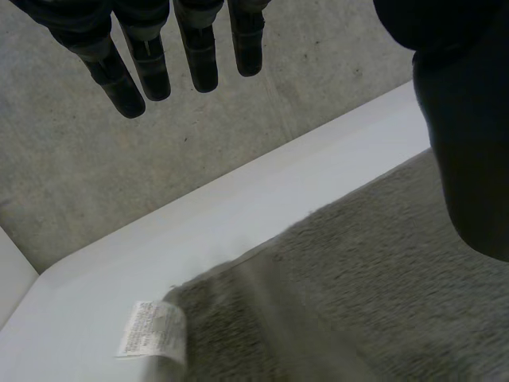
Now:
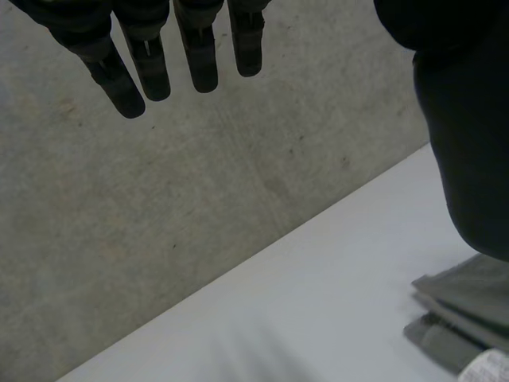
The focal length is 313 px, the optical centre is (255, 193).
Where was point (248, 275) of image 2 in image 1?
[256, 169]
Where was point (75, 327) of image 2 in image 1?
[92, 206]
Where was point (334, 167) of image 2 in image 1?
[346, 78]
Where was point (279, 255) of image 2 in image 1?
[286, 153]
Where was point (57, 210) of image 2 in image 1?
[72, 91]
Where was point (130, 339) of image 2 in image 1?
[143, 220]
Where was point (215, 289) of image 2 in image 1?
[224, 181]
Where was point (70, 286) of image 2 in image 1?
[86, 167]
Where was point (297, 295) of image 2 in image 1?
[304, 176]
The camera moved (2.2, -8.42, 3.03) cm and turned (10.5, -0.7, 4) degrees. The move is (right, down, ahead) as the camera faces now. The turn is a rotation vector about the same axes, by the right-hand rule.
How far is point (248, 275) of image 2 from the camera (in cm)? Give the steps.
In image 1: (256, 169)
Lens distortion: small
Corrected for the turn = (256, 169) rotated by (-10.5, 0.7, -4) degrees = (260, 226)
Disparity in y = 226 - 275 = -49 px
Pixels from centre = 226 - 193 = 33 px
Depth = (focal length × move down - pixels from centre × move ahead) / disparity = (313 × (-8.42) - 33 × 3.03) / (-49) = (-2635.46 - 99.99) / (-49) = -2735.45 / (-49) = 55.8 cm
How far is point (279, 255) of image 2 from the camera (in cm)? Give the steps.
In image 1: (286, 153)
Lens distortion: small
Corrected for the turn = (286, 153) rotated by (-10.5, 0.7, -4) degrees = (289, 208)
Disparity in y = 208 - 255 = -47 px
Pixels from centre = 208 - 193 = 15 px
Depth = (focal length × move down - pixels from centre × move ahead) / disparity = (313 × (-8.42) - 15 × 3.03) / (-47) = (-2635.46 - 45.45) / (-47) = -2680.91 / (-47) = 57.0 cm
